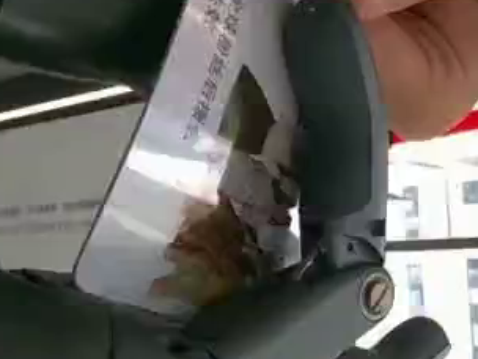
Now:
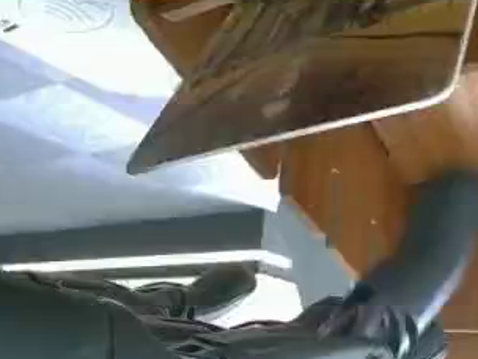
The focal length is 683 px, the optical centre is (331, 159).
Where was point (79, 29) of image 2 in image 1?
out of view
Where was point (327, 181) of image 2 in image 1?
out of view
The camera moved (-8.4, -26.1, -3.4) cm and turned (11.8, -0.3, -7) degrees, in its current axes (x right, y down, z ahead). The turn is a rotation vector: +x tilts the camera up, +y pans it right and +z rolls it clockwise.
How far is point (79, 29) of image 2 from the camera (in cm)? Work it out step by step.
Same point in image 1: out of view, so can't triangulate
Estimated depth: about 23.2 cm
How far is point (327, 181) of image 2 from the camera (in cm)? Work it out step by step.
Same point in image 1: out of view, so can't triangulate
Estimated depth: about 20.2 cm
